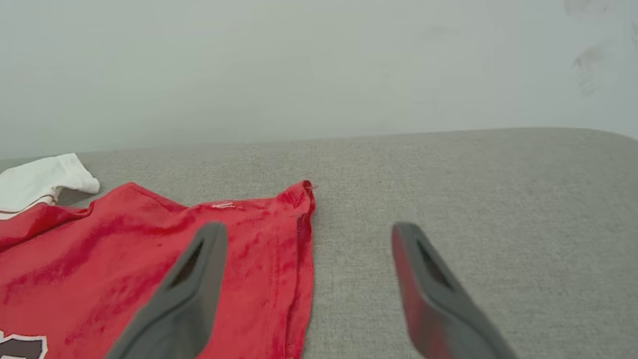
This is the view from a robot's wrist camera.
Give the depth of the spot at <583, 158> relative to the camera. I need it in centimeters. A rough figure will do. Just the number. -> 39
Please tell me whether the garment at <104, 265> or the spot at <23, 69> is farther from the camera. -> spot at <23, 69>
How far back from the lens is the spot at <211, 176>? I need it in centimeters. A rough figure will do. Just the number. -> 40
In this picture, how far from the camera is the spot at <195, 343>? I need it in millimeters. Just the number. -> 80
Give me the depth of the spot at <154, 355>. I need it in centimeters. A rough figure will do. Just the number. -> 7
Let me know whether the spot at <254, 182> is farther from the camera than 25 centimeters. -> Yes
